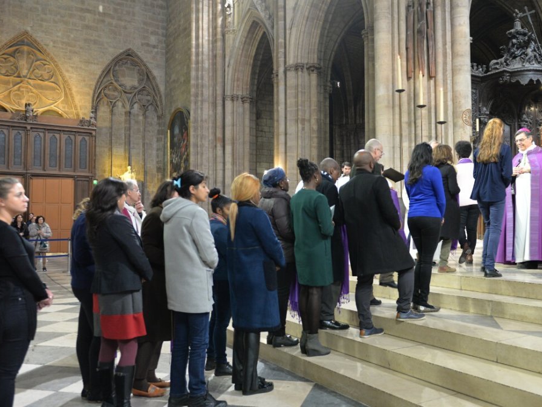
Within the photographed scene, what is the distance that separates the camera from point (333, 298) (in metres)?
4.94

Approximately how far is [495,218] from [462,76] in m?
6.68

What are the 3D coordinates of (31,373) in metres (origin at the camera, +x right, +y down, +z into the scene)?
(-2.00, 1.43, 4.70)

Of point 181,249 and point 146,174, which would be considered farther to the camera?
point 146,174

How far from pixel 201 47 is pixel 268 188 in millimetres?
17159

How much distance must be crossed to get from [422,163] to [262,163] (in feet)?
56.0

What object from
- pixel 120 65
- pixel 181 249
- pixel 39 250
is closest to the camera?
pixel 181 249

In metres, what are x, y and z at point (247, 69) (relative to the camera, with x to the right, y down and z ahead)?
(-0.83, -4.77, 19.68)

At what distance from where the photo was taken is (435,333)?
4.18 metres

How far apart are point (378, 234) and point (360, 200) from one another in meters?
0.31

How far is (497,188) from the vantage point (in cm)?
506

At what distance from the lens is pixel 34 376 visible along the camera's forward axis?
15.2 feet

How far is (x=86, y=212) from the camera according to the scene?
134 inches

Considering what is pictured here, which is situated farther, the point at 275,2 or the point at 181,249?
the point at 275,2

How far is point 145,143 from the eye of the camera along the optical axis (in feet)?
78.8

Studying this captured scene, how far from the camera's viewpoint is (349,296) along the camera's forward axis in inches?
230

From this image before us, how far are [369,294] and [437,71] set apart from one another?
25.9 feet

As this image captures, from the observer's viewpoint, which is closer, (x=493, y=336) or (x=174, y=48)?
(x=493, y=336)

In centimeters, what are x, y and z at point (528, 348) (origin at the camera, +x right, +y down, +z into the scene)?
(166, 93, 344)

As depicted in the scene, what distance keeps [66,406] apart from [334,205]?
8.67ft

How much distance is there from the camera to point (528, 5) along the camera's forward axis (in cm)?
1773

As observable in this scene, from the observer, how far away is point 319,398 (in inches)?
155

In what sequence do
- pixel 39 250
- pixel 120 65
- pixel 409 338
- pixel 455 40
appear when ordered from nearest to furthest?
pixel 409 338
pixel 455 40
pixel 39 250
pixel 120 65
